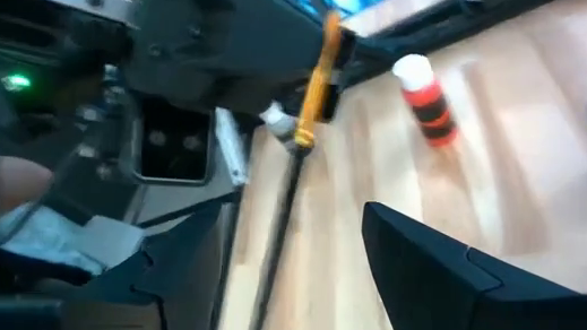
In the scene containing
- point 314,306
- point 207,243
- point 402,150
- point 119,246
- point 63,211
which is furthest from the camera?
point 63,211

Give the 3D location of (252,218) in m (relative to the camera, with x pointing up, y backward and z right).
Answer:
(-0.069, -0.474, -0.053)

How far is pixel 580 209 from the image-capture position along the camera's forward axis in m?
0.287

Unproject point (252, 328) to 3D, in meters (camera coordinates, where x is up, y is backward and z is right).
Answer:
(-0.167, -0.377, -0.042)

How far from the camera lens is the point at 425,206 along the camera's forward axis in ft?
1.166

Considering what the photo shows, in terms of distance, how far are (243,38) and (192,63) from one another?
0.085ft

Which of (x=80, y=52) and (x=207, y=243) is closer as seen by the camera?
(x=207, y=243)

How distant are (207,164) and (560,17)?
413mm

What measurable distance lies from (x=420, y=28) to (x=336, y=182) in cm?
23.4

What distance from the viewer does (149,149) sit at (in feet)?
0.593

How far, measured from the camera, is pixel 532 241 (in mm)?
292

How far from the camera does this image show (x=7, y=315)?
0.104 ft

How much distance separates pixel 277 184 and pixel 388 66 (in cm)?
21.5

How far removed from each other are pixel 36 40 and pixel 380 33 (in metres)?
0.463

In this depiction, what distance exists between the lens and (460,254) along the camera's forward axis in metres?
0.075

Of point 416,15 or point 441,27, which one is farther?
point 416,15

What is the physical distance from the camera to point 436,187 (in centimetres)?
36.2

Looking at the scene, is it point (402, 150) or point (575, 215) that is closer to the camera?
point (575, 215)

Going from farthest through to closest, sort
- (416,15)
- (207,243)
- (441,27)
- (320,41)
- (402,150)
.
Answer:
(416,15)
(441,27)
(402,150)
(320,41)
(207,243)

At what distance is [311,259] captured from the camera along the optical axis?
0.389m

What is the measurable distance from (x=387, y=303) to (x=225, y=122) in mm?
468

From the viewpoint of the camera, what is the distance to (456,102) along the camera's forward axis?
408 millimetres

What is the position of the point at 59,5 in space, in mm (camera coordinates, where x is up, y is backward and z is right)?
(61, -131, -89)
